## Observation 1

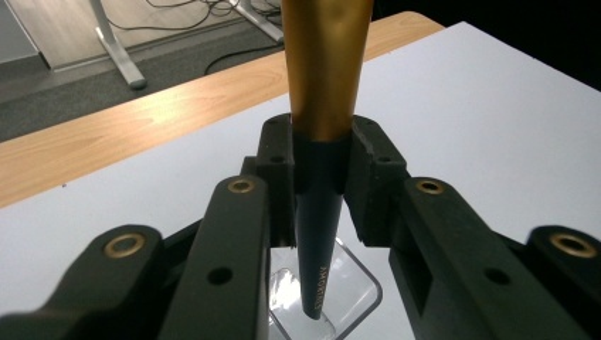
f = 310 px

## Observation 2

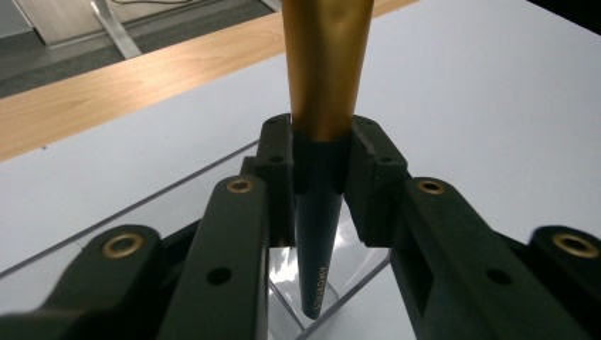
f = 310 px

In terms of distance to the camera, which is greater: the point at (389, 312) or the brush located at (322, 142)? point at (389, 312)
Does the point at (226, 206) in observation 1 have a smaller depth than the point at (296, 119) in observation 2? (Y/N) Y
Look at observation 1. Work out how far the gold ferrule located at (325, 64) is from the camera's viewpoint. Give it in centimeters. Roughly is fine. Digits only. 8
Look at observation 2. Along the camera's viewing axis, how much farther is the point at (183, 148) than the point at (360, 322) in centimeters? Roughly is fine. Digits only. 6
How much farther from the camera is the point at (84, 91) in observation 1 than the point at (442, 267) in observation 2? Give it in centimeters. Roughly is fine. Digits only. 117
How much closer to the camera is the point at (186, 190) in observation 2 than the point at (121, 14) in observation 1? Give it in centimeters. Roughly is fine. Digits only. 143
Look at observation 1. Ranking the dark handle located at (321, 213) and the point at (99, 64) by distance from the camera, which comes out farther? point at (99, 64)
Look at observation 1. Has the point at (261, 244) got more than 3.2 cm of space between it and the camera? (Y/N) Y
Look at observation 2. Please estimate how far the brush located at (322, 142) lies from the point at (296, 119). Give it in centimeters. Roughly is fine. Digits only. 1
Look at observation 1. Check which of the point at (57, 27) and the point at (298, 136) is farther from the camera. point at (57, 27)
